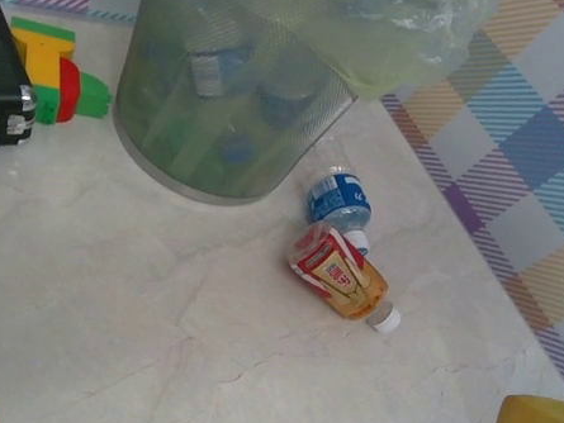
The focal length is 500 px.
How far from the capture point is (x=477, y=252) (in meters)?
0.732

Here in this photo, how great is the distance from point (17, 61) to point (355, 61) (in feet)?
0.954

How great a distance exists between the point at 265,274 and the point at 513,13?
563mm

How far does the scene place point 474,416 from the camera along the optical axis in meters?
0.537

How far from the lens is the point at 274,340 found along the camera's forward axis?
18.33 inches

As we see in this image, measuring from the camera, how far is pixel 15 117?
1.342ft

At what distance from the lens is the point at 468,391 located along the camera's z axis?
1.819 ft

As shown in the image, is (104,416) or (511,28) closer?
(104,416)

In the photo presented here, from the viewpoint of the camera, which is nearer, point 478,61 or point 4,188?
point 4,188

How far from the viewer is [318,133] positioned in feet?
1.627

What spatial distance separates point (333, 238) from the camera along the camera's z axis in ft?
1.585

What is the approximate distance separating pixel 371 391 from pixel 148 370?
225 mm

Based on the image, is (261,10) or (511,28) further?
(511,28)

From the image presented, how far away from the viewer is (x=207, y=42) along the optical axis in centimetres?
39.0

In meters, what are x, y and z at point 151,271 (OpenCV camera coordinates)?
(-0.118, 0.055, 0.441)

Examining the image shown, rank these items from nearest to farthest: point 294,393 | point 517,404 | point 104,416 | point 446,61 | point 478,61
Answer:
point 517,404
point 104,416
point 446,61
point 294,393
point 478,61

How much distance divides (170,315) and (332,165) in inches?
10.15

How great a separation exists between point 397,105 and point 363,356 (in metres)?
0.555

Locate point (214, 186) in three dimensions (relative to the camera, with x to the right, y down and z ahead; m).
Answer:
(-0.069, -0.025, 0.505)

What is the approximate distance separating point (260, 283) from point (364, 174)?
0.278m

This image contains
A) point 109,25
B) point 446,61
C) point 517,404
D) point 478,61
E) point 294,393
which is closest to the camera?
point 517,404

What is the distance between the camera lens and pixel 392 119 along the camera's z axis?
0.845 metres

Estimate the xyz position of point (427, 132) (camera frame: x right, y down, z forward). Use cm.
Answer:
(24.9, -13.5, 88.7)
